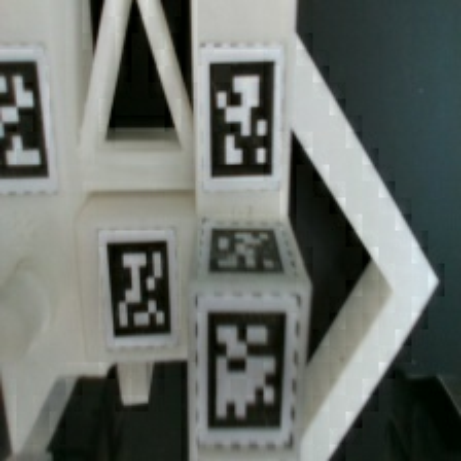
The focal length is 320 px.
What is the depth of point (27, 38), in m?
0.09
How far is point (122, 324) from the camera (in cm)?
11.2
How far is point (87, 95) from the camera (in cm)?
10.6
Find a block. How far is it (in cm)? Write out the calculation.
Location: (250, 297)
Endpoints: (189, 332), (304, 339)
Size in the image = sqrt((304 - 189)^2 + (339 - 332)^2) = 115 px
True size: about 2.8 cm
Depth = focal length * true size / size in the image = 320 * 2.8 / 115 = 7.8 cm
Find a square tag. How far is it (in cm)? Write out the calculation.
Location: (138, 268)
Endpoints: (103, 289), (175, 289)
Size in the image = 175 - 103 = 72 px
True size: about 2.4 cm
Depth = focal length * true size / size in the image = 320 * 2.4 / 72 = 10.7 cm
